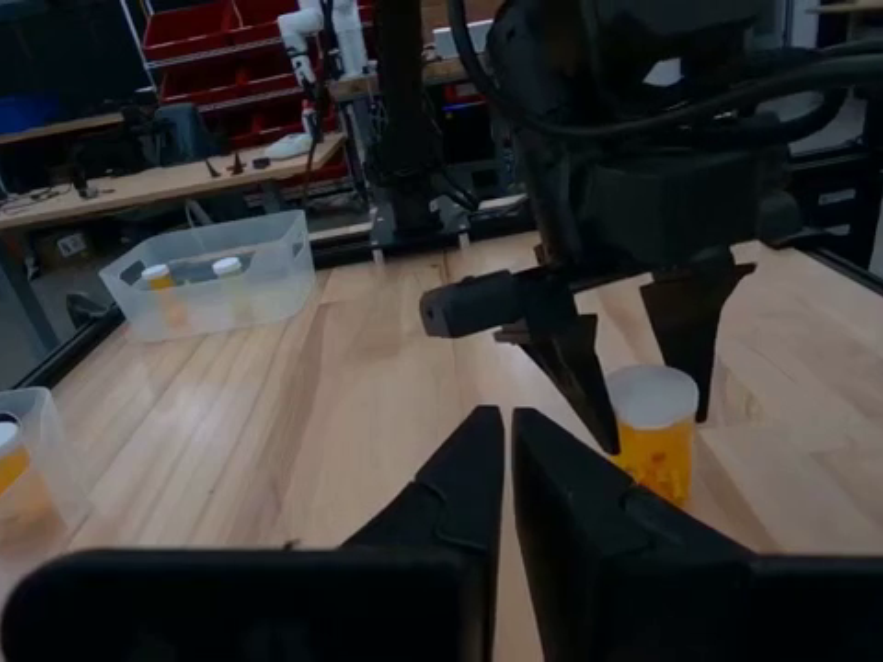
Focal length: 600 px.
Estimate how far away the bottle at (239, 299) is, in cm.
60.0
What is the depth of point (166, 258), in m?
0.706
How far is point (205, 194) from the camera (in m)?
2.065
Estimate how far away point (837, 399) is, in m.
0.359
